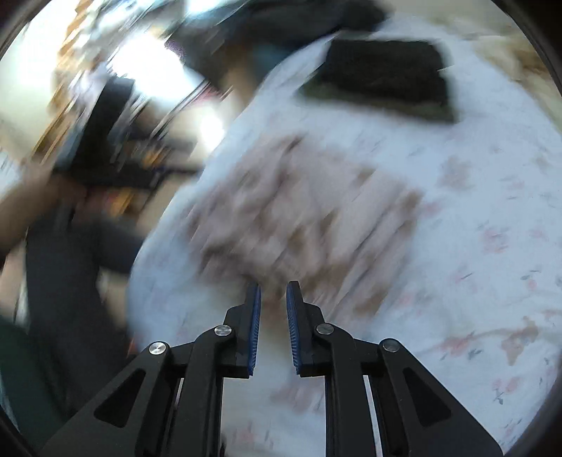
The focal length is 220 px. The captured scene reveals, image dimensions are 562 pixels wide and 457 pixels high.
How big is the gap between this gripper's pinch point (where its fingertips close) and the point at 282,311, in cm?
11.6

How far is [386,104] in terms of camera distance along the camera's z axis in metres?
0.309

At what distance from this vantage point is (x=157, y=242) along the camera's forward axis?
0.318 meters

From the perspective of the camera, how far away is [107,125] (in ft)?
0.373

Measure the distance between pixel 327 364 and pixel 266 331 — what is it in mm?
184

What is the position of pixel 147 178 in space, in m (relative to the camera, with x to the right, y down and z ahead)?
(-0.114, -0.050, 0.170)

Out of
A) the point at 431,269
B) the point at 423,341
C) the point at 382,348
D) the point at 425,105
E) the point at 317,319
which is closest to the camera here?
the point at 382,348

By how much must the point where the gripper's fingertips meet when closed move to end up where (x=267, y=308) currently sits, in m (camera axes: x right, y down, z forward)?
(-0.007, 0.051, 0.112)

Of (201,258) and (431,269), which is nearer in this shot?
(431,269)

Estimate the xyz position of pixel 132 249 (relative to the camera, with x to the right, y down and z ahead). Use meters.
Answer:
(-0.286, 0.033, 0.378)

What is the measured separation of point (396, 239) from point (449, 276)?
3.16 inches

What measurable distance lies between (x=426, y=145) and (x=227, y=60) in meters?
0.534

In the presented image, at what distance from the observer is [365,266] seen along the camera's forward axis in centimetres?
21.2

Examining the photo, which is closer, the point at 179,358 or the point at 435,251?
the point at 179,358

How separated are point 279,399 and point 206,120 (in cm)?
185.8

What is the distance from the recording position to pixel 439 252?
0.194 meters

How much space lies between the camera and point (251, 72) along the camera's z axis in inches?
19.18

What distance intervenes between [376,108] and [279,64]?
12.96 inches

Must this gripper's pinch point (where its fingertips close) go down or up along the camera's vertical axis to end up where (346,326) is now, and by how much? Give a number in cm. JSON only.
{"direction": "down", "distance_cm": 6.0}

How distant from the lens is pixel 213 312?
0.835 ft

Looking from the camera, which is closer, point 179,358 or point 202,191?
point 179,358

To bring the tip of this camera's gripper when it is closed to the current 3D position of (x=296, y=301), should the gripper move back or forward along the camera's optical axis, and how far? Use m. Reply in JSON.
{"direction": "back", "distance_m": 0.032}

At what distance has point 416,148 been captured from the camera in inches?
10.33

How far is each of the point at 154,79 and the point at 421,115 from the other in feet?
8.429

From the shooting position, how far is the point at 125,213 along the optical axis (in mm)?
1312

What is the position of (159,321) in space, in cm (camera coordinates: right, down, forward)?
(-16.8, 13.1, 27.2)

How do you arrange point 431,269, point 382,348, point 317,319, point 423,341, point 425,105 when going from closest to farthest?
point 382,348 → point 317,319 → point 423,341 → point 431,269 → point 425,105
